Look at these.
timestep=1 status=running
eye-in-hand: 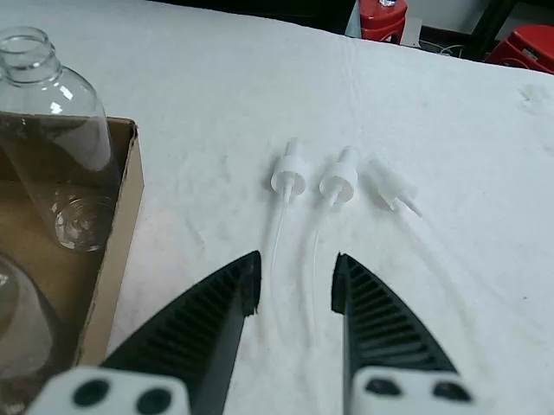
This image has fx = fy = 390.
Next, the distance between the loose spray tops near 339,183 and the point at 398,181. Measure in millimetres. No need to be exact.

approx. 48 millimeters

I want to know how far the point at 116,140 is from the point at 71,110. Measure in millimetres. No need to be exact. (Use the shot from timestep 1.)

approx. 57 millimeters

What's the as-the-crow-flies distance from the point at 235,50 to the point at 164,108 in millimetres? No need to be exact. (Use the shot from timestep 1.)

approx. 105 millimeters

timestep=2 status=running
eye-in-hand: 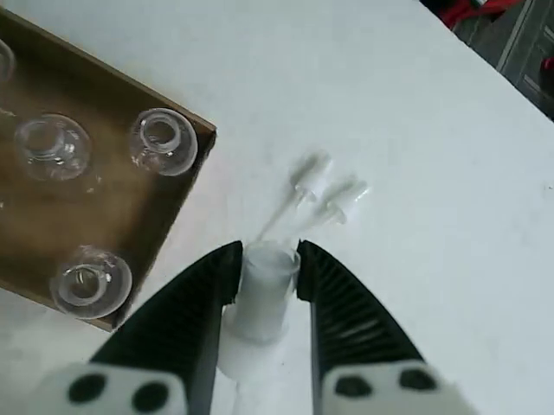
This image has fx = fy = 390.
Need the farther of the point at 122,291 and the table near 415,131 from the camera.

the table near 415,131

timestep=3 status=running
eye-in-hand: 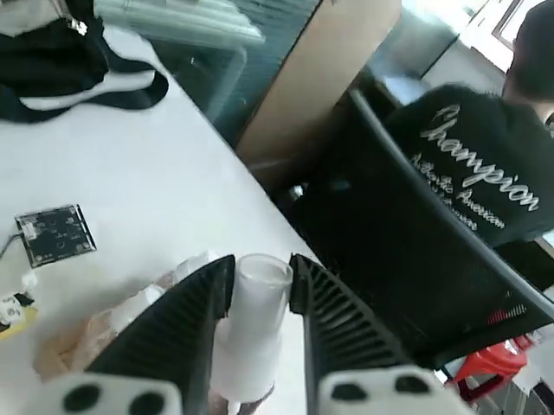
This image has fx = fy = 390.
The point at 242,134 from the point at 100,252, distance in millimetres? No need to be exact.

approx. 960 millimeters

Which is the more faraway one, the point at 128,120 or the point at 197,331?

the point at 128,120

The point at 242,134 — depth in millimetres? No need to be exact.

approx. 1339 millimeters

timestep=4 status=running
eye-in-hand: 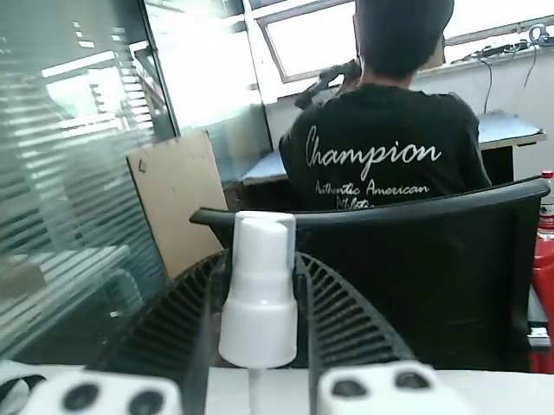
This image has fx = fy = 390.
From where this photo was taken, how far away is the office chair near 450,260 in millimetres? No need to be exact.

approx. 524 millimeters

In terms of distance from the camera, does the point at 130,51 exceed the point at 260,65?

nope

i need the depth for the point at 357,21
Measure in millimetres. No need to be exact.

approx. 806 millimeters

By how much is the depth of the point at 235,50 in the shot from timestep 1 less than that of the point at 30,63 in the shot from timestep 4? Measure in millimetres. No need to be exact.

532 millimeters

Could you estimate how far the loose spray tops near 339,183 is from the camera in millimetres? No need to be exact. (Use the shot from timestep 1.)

approx. 269 millimeters

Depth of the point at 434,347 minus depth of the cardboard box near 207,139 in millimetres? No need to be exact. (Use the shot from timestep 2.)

approx. 91 millimeters

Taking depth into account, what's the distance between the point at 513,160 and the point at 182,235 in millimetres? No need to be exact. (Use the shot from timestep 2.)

approx. 354 millimeters

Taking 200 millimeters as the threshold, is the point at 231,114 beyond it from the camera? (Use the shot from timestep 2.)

yep

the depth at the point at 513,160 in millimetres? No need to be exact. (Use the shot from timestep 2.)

approx. 423 millimeters

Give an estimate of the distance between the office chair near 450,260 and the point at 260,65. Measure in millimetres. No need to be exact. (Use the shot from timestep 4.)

approx. 1729 millimeters

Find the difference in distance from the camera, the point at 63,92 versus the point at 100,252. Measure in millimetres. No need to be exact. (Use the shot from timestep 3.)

approx. 109 millimeters

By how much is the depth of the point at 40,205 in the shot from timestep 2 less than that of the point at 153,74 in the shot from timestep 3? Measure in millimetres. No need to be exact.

363 millimeters

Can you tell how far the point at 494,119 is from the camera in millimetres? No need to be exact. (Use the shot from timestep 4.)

approx. 1682 millimeters

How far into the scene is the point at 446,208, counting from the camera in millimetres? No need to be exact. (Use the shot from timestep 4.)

approx. 467 millimeters

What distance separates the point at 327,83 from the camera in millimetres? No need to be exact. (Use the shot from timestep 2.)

approx. 364 millimeters

